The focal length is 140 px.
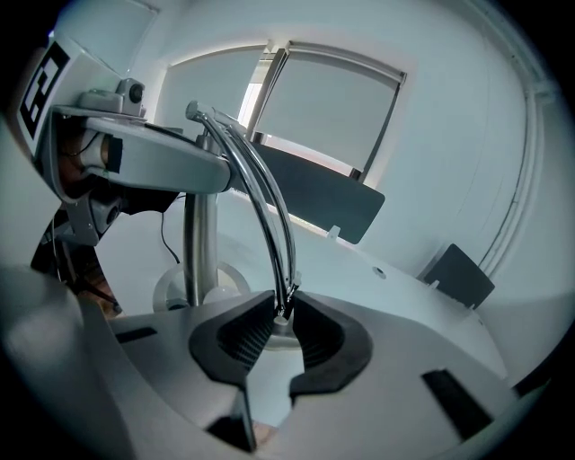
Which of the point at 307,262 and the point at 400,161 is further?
the point at 400,161

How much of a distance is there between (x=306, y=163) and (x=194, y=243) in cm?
48.3

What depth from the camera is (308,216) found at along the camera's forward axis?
22.30 inches

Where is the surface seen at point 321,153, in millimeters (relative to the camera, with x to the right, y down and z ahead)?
(196, -420, 701)

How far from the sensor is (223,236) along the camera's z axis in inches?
13.83

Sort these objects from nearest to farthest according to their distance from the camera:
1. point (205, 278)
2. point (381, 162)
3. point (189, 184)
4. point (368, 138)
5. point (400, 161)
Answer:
1. point (189, 184)
2. point (205, 278)
3. point (400, 161)
4. point (381, 162)
5. point (368, 138)

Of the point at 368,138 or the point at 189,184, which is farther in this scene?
the point at 368,138

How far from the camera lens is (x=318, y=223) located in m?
0.562

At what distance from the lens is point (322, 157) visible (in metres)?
0.789

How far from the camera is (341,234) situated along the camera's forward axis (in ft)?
1.784

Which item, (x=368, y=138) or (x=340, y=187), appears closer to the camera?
(x=340, y=187)

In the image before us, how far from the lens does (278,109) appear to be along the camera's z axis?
2.134ft

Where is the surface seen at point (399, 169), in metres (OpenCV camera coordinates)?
(0.472, -0.242, 0.446)

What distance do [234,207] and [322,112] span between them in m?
0.690

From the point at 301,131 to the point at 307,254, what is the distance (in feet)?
2.234

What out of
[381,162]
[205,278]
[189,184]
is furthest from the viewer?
[381,162]

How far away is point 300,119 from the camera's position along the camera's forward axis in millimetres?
647

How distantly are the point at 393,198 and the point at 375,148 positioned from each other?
0.328 meters

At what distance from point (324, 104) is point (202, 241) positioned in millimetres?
880

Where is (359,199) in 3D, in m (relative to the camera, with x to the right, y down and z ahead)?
(0.277, -0.106, 0.471)

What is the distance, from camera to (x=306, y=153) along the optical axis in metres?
0.811

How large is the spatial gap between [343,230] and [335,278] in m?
0.239

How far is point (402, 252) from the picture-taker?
55.2 cm
